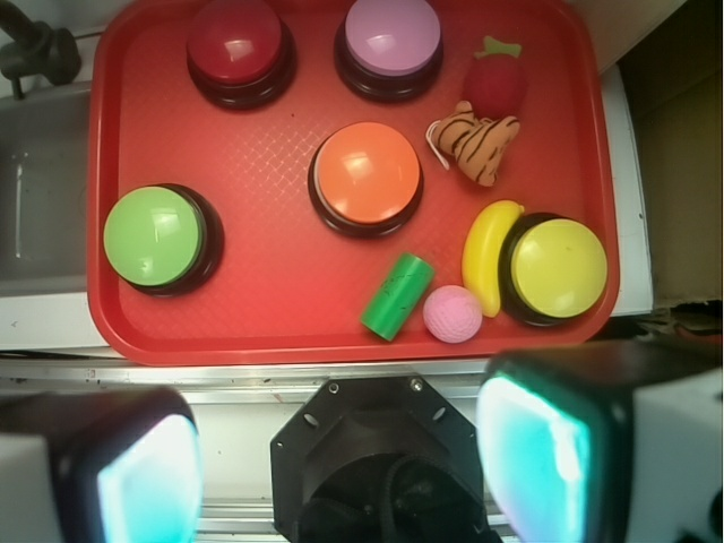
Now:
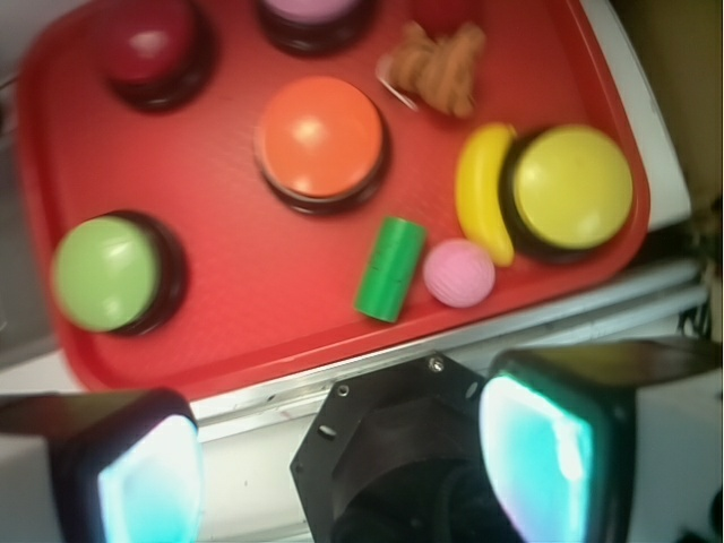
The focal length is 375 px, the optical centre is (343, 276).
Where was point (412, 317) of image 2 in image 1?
[405, 341]
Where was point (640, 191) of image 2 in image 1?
[612, 284]
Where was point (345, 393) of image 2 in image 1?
[335, 390]
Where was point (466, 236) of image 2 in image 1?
[464, 285]
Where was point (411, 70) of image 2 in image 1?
[453, 138]
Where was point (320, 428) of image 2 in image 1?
[305, 416]
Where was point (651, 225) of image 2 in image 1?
[614, 312]
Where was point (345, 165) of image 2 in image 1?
[383, 202]
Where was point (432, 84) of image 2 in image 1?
[467, 153]
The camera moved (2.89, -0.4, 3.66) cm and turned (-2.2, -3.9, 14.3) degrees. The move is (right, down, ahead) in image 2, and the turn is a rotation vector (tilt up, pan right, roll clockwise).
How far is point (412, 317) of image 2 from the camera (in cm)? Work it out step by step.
Same point in image 1: (405, 341)
Lens distortion: small
Corrected for the turn = (405, 341) rotated by (2.2, 3.9, -14.3) degrees = (443, 307)
Disparity in x = 443 - 412 = 31 px
Pixels from centre = 443 - 343 = 100 px
Depth = (focal length × move right - pixels from centre × move ahead) / disparity = (375 × 2.89 - 100 × 3.66) / 31 = (1083.75 - 366) / 31 = 717.75 / 31 = 23.2 cm
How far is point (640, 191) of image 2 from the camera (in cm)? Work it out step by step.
Same point in image 1: (612, 284)
Lens distortion: too large to triangulate
Estimated depth ≈ 23.1 cm
